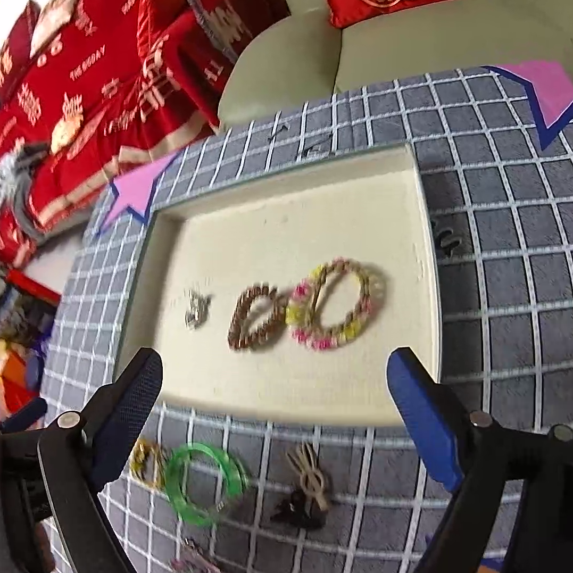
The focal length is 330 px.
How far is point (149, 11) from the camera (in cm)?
71.7
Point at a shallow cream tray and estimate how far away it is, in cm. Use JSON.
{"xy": [360, 206], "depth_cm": 27.4}
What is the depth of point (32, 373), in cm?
57.8
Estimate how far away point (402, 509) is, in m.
0.160
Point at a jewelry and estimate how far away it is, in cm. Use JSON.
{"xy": [309, 333], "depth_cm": 24.2}
